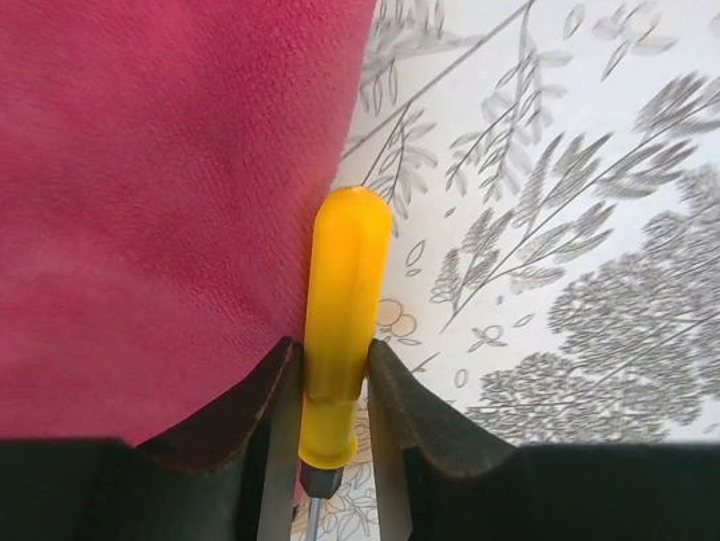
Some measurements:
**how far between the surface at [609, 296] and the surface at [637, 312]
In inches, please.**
about 0.5 in

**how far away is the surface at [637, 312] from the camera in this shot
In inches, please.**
about 6.9 in

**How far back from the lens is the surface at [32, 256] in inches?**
about 5.4 in

